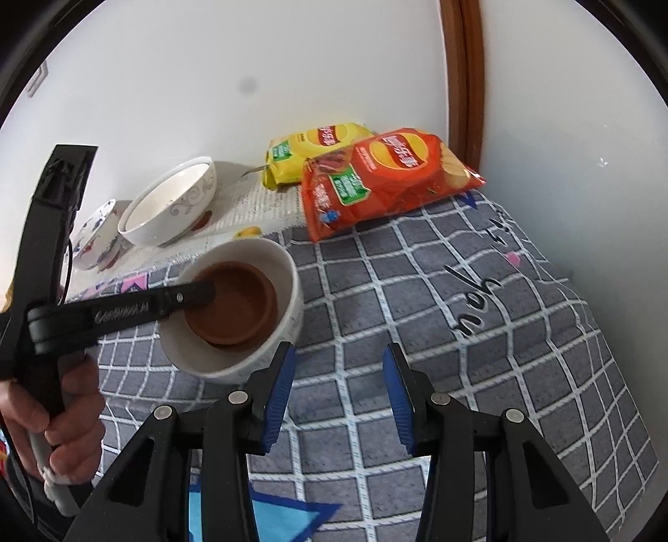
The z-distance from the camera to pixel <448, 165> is 237mm.
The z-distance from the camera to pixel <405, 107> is 382mm.
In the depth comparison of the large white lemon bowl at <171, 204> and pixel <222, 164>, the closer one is the large white lemon bowl at <171, 204>.
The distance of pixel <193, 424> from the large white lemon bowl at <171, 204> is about 307mm.
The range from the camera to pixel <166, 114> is 306mm.
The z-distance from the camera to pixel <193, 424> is 65mm.
